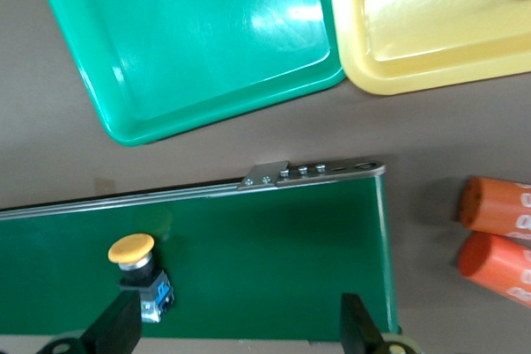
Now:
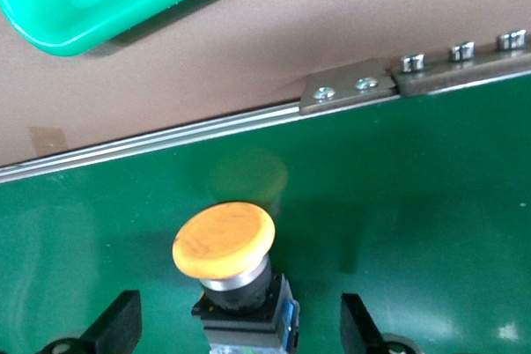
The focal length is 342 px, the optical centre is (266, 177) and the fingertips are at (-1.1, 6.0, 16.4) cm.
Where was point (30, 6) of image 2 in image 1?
[114, 118]
